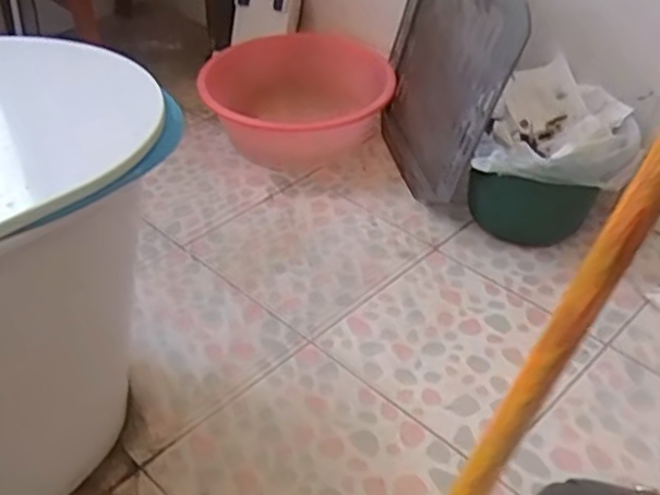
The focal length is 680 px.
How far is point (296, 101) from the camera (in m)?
1.33
